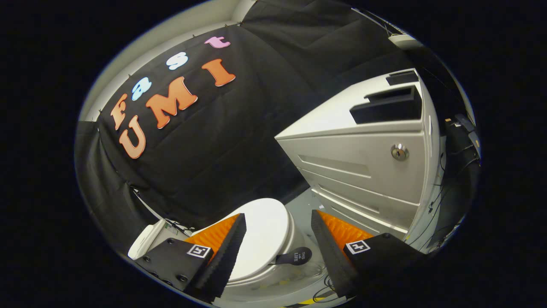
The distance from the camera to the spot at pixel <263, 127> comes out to 104.0 centimetres.
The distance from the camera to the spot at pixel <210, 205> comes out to 104.8 centimetres.
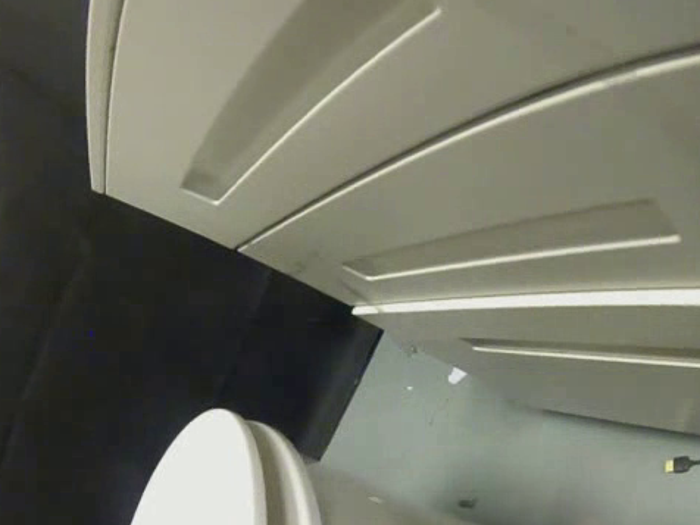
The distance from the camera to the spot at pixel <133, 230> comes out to 95.4 centimetres.
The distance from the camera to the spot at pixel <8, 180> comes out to 79.2 centimetres.
